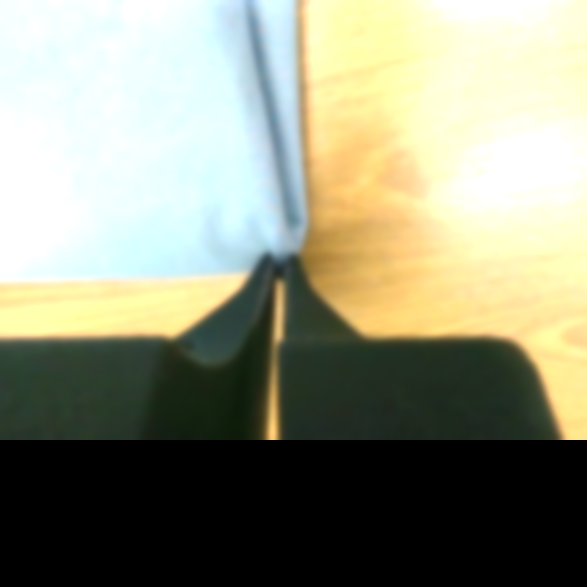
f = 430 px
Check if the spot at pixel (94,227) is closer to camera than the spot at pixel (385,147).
Nope
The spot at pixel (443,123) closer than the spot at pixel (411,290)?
Yep
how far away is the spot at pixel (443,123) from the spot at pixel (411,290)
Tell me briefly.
About 58 millimetres, straight-line.
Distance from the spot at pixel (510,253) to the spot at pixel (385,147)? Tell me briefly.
~54 millimetres
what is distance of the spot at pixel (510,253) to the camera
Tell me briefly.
Around 137 millimetres.
